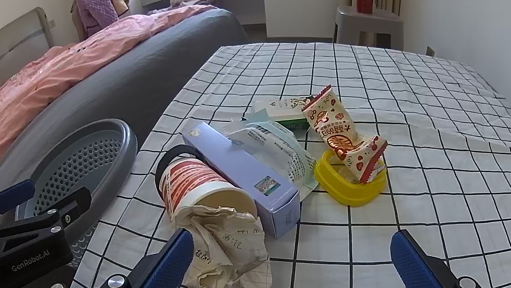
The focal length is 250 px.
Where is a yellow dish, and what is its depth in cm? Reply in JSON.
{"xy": [345, 182], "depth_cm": 22.7}
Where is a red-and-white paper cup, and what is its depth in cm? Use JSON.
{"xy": [196, 182], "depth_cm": 17.3}
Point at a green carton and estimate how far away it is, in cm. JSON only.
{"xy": [280, 110], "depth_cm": 30.6}
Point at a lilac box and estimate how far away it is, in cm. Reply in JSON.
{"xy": [244, 170], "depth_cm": 21.1}
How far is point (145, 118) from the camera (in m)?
0.598
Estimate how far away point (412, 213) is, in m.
0.220
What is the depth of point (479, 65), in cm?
62.6
